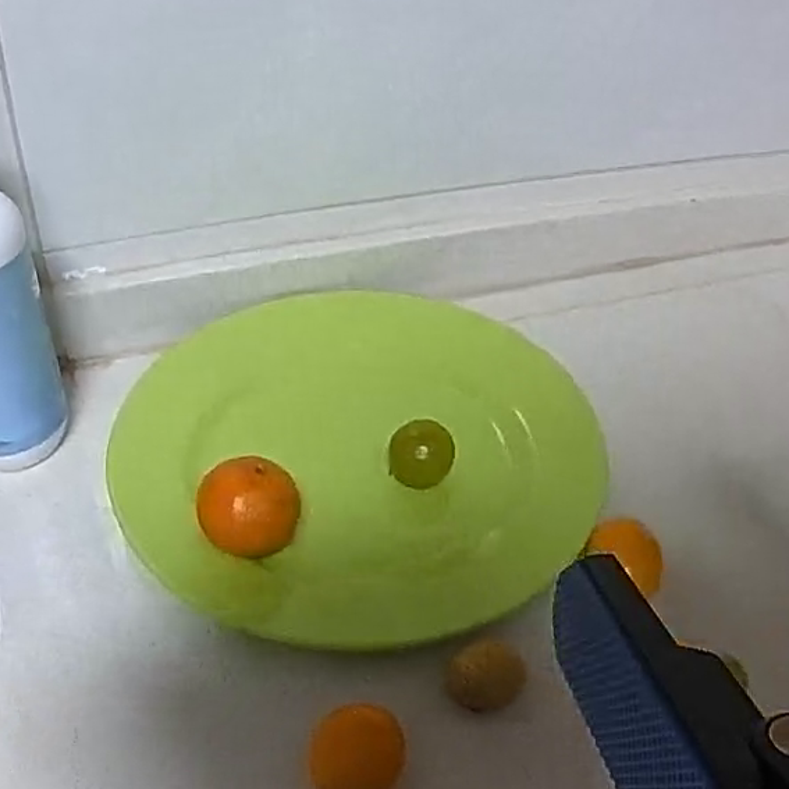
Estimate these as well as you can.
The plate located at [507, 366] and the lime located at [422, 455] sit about 84 mm from each other.
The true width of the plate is 220 mm.
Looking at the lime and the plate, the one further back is the plate.
